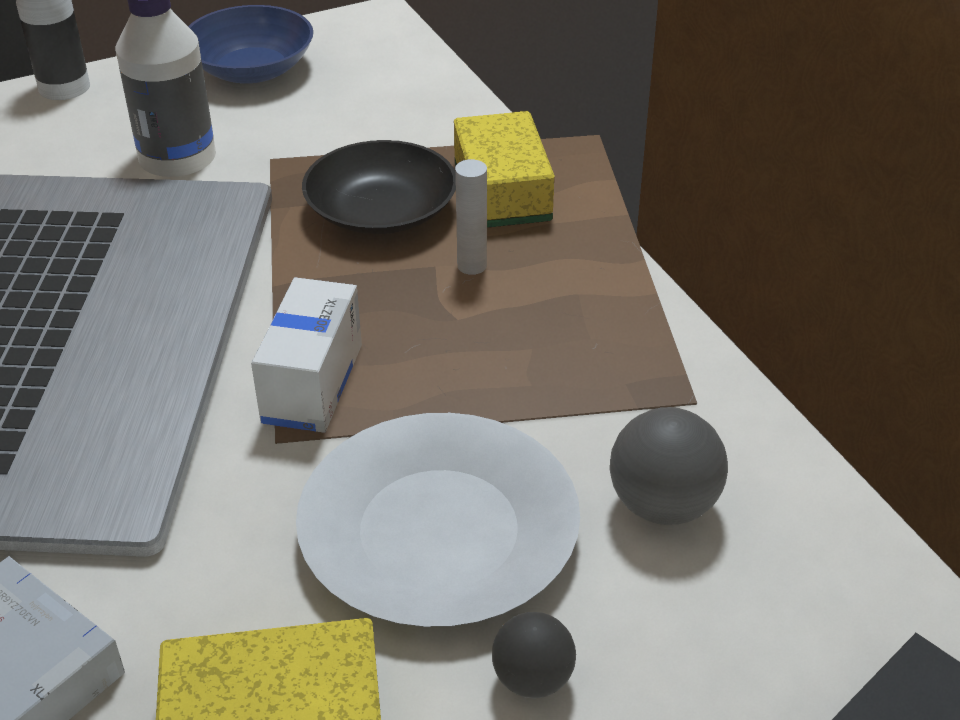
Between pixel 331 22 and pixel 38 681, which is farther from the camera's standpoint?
pixel 331 22

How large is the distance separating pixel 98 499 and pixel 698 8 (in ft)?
2.834

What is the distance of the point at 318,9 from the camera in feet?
8.621

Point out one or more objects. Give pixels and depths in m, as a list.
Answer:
- plate (438, 519): 0.763 m
- bowl (379, 186): 1.013 m

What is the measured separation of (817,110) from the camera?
122.8cm

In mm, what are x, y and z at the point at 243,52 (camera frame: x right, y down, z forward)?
(-210, -273, 1173)

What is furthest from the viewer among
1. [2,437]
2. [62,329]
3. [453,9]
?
[453,9]

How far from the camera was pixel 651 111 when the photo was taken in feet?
4.948

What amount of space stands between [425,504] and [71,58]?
22.20 inches

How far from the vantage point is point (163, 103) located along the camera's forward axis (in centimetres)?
99.1

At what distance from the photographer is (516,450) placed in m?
0.789

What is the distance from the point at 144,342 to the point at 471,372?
21.5 centimetres

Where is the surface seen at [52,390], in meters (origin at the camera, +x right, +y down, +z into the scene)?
(-0.268, 0.019, 0.831)

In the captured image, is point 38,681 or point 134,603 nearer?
point 38,681

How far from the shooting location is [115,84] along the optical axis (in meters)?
1.140

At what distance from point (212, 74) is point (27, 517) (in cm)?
49.6

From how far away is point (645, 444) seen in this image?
0.728m

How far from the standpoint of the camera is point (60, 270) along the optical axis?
3.023 ft
